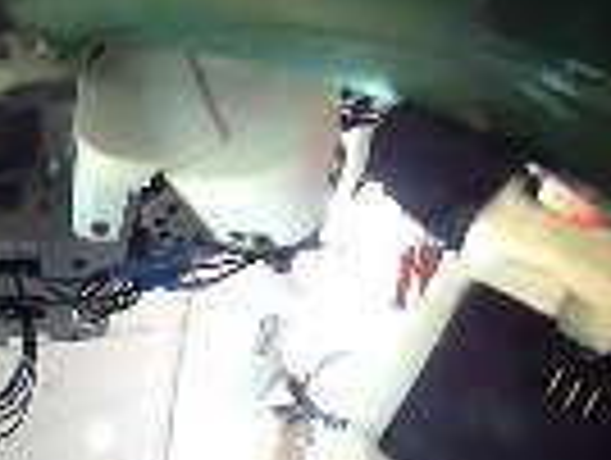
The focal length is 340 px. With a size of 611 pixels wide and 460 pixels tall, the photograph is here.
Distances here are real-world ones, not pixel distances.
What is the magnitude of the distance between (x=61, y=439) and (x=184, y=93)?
2.534m

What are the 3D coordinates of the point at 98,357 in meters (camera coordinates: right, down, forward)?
(-1.424, 0.805, 2.014)

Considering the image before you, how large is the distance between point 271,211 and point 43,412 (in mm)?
2335

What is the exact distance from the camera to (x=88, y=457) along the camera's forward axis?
5.949ft

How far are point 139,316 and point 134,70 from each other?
2.749 meters

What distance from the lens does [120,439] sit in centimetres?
215.5

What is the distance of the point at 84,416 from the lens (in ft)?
6.026

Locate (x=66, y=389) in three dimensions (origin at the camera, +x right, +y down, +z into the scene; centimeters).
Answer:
(-151.7, 91.9, 172.4)

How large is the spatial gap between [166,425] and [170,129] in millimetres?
3492

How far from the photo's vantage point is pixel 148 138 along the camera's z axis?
0.084 m

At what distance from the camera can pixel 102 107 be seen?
8.1cm

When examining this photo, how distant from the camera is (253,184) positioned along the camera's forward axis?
0.294 feet

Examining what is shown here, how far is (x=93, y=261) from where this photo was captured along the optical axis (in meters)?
0.121

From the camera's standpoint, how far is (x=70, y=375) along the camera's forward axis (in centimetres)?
177.4

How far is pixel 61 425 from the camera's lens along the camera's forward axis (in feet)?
5.404

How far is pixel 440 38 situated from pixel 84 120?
0.268ft

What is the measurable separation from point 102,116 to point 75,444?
2621mm

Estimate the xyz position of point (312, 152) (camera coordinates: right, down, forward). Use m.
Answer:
(0.002, -0.021, 0.094)
